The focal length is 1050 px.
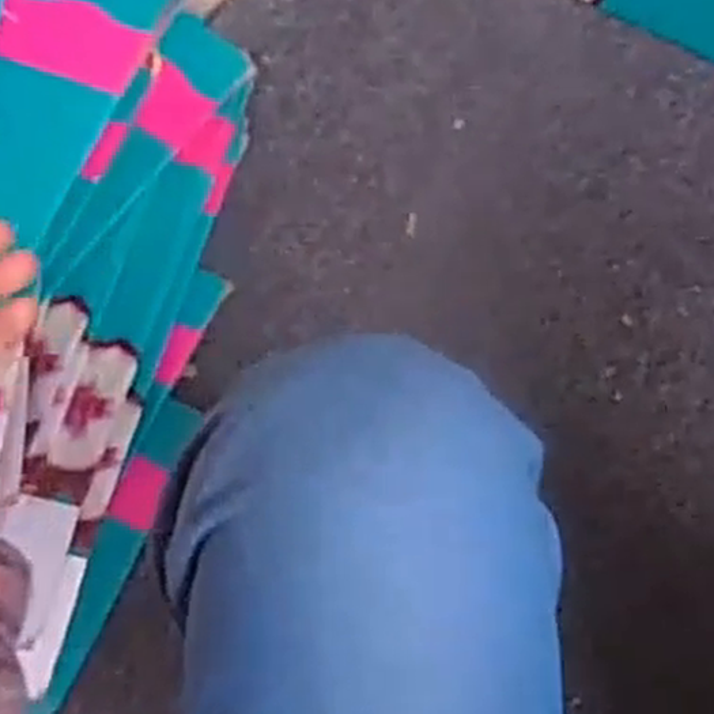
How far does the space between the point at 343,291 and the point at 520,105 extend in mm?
220

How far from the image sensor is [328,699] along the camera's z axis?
0.991ft

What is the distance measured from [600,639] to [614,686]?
0.033 meters

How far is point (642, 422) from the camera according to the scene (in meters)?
0.774

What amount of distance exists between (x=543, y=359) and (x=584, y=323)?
4.4cm

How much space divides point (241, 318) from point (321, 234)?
0.305 ft

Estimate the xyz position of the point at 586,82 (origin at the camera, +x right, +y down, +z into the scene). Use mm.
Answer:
(196, -234, 863)

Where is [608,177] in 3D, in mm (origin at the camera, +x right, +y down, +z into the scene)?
(207, -148, 835)

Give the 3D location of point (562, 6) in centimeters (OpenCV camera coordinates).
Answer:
(18.0, -30.6, 88.7)

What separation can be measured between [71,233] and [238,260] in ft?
0.425

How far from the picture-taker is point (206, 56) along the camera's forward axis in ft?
2.651

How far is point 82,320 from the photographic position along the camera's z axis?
77.9 cm

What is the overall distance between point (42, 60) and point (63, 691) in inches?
16.47

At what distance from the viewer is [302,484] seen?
0.971ft

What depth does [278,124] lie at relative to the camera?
0.874 meters

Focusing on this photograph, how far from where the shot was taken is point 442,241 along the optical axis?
833 mm

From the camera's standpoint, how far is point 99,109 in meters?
0.686

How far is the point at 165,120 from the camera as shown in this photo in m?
0.782
